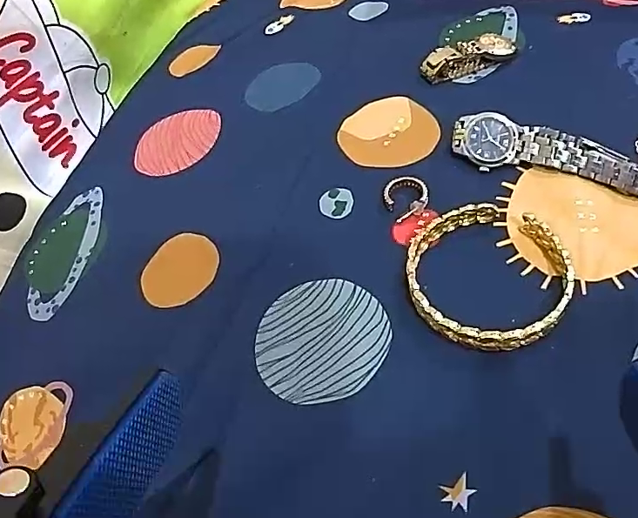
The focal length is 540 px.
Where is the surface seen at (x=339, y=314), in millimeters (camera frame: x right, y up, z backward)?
(7, -19, -186)

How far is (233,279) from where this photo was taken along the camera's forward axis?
0.668ft

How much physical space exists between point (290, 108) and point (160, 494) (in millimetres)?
185

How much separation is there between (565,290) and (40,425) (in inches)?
7.91

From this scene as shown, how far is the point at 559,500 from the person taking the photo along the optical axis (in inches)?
5.25

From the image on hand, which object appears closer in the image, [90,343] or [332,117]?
[90,343]

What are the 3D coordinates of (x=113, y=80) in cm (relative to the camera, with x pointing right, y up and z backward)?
(-13.2, 10.8, -30.6)

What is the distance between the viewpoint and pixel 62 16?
9.99 inches

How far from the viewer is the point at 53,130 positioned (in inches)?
10.76

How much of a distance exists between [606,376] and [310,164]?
0.485ft

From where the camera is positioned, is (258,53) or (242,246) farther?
(258,53)

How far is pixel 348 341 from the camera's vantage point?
0.179m

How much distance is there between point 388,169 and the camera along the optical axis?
0.726 ft

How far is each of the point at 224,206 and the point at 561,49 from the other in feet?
0.628

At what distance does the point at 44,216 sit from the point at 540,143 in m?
0.241

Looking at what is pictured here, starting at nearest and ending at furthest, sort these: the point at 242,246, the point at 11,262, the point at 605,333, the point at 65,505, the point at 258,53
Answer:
the point at 65,505, the point at 605,333, the point at 242,246, the point at 11,262, the point at 258,53

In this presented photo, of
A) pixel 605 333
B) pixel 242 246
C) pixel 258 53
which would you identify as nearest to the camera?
pixel 605 333

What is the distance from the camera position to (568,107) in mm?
222

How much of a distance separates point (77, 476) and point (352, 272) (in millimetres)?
131

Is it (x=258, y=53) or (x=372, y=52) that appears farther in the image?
(x=258, y=53)

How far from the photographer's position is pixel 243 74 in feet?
0.935

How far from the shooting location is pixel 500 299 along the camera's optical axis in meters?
0.176

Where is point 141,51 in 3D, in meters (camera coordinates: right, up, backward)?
(-0.121, 0.132, -0.322)
